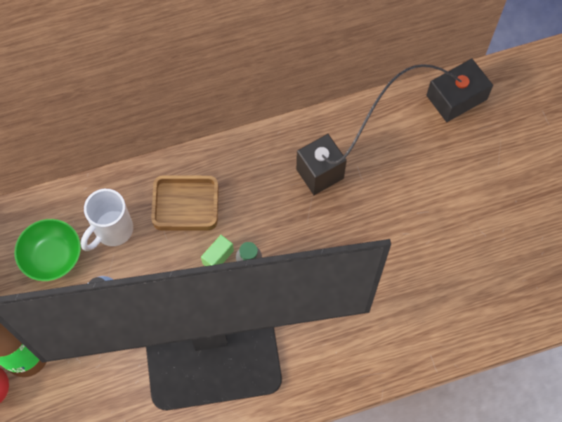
1. Which is closer: the block at (218, 252), the monitor at (200, 318)? Reply in plain English.
The monitor, by the look of it.
2. Please report the distance between the lens and the bowl at (47, 250). Reply in plain English.
1.66 m from the camera.
3. In this picture, how far from the camera is the tray at (185, 203)? Reply in plain English.
It's roughly 1.69 m from the lens.
